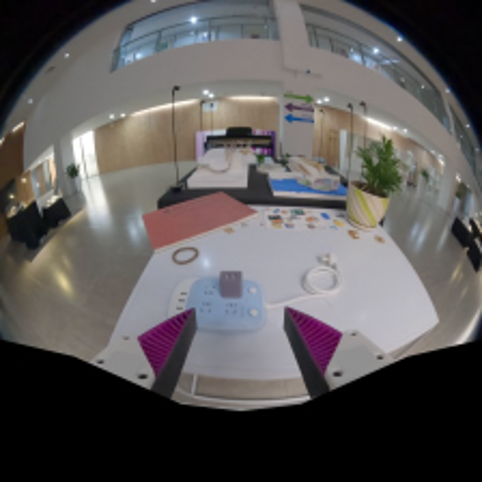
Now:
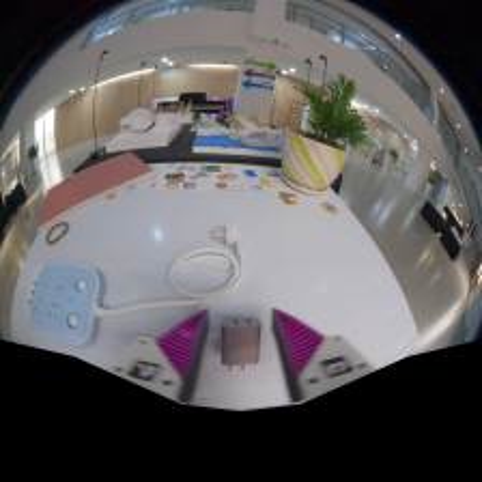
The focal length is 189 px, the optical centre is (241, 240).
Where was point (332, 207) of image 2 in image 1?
[381, 239]
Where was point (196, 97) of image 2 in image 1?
[243, 132]
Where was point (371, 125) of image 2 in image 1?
[402, 147]
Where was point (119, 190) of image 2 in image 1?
[234, 226]
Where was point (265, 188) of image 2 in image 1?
[338, 227]
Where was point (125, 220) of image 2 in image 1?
[255, 249]
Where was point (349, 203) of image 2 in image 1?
[390, 231]
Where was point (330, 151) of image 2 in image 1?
[379, 201]
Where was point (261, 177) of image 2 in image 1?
[333, 219]
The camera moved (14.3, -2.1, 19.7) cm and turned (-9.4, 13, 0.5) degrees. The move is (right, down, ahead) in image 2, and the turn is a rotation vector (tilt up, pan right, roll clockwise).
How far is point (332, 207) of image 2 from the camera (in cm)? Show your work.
Same point in image 1: (381, 239)
Lens distortion: too large to triangulate
Depth ≈ 45.4 cm
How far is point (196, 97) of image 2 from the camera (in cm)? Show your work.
Same point in image 1: (243, 132)
Lens distortion: too large to triangulate
Depth ≈ 272.5 cm
